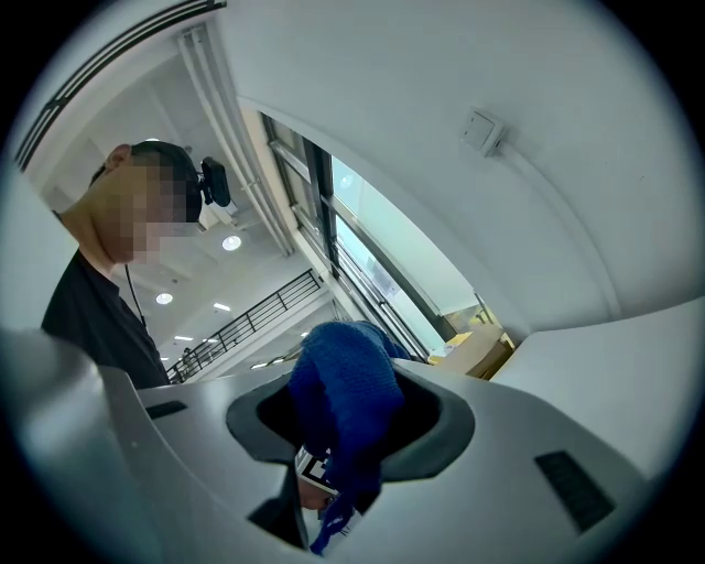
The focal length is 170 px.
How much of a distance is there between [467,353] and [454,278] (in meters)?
0.637

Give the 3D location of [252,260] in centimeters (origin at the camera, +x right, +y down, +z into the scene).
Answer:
(-351.3, -60.8, 537.3)

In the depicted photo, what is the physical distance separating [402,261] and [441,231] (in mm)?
966

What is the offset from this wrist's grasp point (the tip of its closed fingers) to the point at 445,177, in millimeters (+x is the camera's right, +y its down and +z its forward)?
(272, -335, 283)

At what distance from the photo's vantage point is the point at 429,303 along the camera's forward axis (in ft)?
4.580

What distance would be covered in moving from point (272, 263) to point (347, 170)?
4938 millimetres

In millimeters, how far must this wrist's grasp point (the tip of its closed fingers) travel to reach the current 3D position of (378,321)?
3101

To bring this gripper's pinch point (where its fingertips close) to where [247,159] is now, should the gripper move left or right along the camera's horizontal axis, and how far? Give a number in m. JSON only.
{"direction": "left", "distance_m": 2.062}

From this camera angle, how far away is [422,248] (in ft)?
3.699

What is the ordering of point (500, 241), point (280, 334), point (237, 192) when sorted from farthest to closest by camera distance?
point (280, 334) → point (237, 192) → point (500, 241)

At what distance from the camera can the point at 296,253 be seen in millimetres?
5623

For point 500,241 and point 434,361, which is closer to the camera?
point 500,241

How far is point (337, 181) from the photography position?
1583mm

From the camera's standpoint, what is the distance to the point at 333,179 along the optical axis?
1.625 metres

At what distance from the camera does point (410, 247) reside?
1248mm

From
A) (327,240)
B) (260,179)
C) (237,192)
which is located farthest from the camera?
(237,192)

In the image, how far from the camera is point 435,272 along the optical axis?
1149 mm

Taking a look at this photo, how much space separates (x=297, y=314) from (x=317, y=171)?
13.740 ft

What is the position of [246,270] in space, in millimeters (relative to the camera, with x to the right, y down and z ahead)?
(-3694, -251, 5240)

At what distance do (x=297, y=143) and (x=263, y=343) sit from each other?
506.1 centimetres

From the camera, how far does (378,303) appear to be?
2257mm

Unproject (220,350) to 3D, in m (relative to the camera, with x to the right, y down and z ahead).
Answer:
(-4.389, 2.464, 4.450)

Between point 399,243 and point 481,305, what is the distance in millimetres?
779

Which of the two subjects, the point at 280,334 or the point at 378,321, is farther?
the point at 280,334

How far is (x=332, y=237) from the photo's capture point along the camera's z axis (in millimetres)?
2541

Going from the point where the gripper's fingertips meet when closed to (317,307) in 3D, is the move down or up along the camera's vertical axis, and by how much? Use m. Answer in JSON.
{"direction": "down", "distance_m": 0.886}
